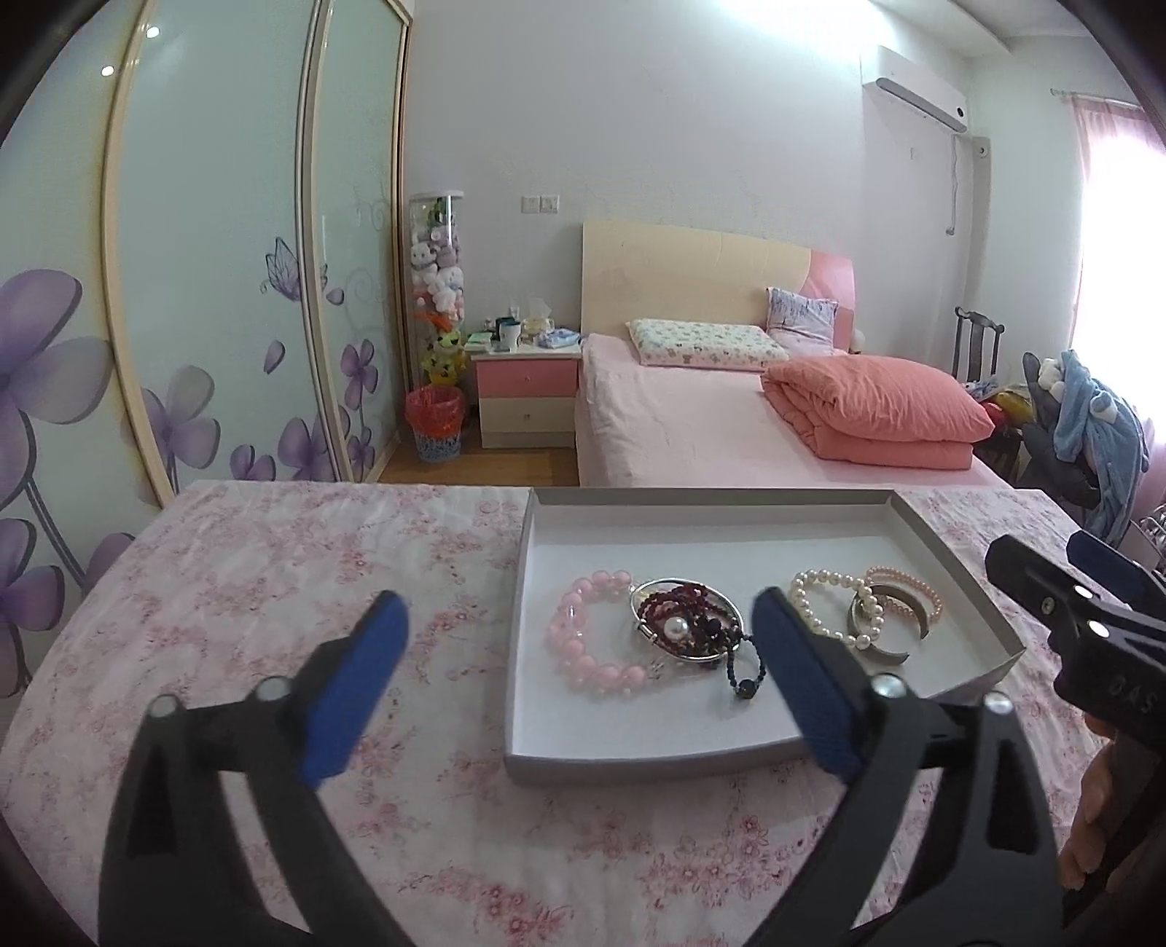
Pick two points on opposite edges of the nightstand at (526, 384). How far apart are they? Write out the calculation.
True size ≈ 46.0 cm
Edge pixels: (526, 344), (528, 446)
Size in pixels = √((528 − 526)² + (446 − 344)²) = 102 px
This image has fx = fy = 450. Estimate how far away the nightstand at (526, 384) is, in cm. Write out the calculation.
Depth = focal length × true size ÷ size in pixels = 450 × 46.0 ÷ 102 = 202.9 cm
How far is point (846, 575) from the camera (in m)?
0.267
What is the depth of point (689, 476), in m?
1.023
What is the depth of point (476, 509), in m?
0.360
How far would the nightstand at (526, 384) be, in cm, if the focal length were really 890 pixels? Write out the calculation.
Depth = focal length × true size ÷ size in pixels = 890 × 46.0 ÷ 102 = 401.4 cm
